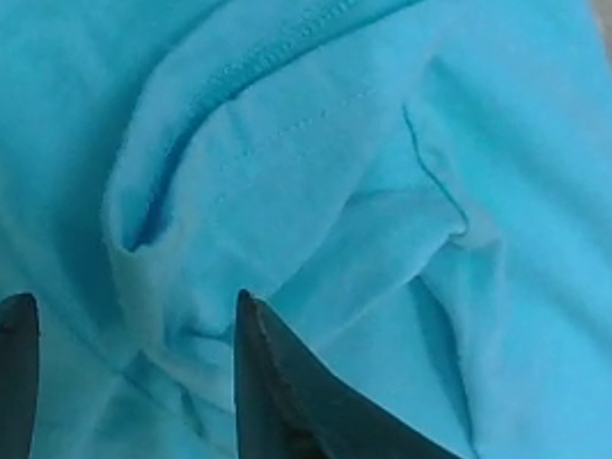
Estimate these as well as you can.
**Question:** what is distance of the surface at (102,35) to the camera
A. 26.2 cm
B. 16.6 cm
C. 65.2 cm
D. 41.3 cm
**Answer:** B

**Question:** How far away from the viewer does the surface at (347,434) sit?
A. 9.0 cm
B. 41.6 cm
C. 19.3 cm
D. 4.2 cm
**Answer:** A

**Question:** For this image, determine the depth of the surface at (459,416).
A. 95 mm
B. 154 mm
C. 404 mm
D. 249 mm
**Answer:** D

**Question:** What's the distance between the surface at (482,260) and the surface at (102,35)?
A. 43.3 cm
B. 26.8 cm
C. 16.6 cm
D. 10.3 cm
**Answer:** D

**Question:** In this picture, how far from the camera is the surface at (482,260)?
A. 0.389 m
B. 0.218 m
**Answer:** B

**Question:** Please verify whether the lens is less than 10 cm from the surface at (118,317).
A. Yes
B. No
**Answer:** B

